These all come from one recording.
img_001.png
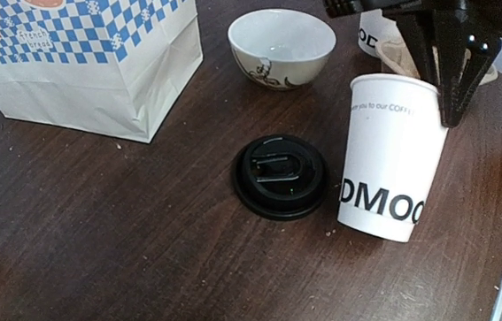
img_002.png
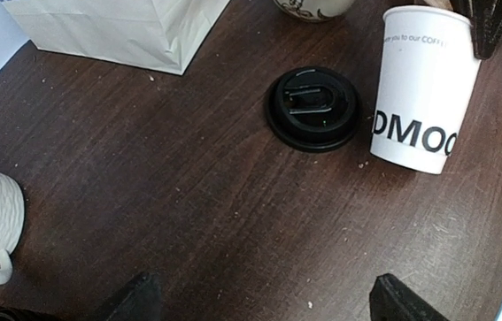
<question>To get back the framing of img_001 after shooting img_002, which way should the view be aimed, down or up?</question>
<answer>up</answer>
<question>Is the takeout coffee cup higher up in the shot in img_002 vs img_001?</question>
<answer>yes</answer>
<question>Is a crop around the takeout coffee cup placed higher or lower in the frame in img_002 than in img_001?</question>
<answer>higher</answer>
